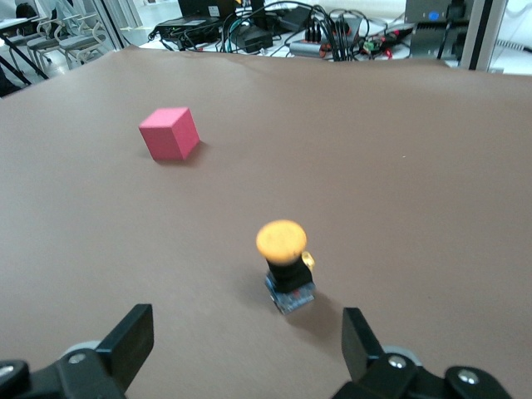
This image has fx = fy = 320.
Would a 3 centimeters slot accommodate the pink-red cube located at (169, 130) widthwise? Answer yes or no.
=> no
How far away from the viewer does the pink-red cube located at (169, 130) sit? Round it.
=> 47 centimeters
